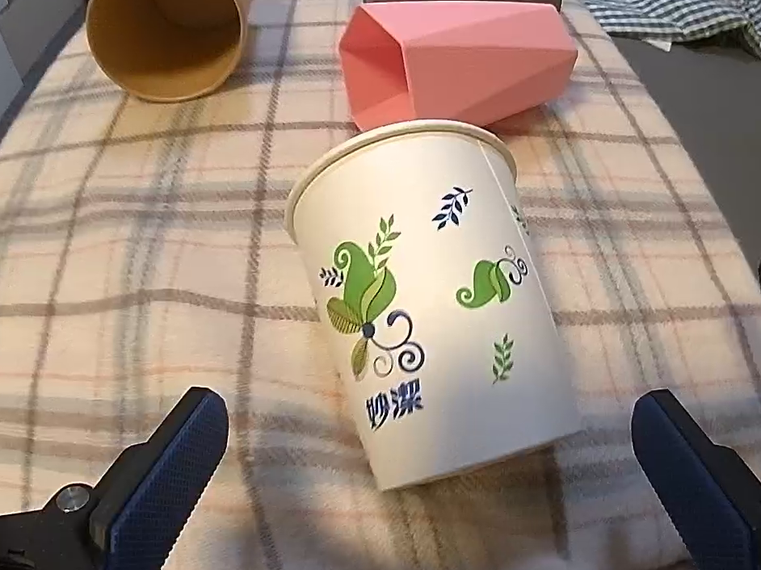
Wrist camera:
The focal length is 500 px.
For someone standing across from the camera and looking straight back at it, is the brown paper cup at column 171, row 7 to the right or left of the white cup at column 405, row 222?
Right

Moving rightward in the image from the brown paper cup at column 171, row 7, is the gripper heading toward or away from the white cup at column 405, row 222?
Toward

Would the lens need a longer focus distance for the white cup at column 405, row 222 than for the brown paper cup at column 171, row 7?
No

